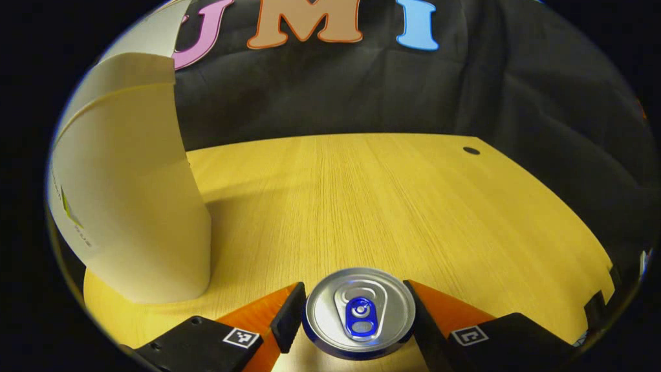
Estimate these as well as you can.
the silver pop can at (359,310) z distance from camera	92 mm
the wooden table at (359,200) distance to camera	311 mm
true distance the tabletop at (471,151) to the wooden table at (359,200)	425 mm
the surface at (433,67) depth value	506 mm
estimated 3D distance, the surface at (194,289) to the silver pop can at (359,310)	189 mm
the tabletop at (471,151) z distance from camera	485 mm
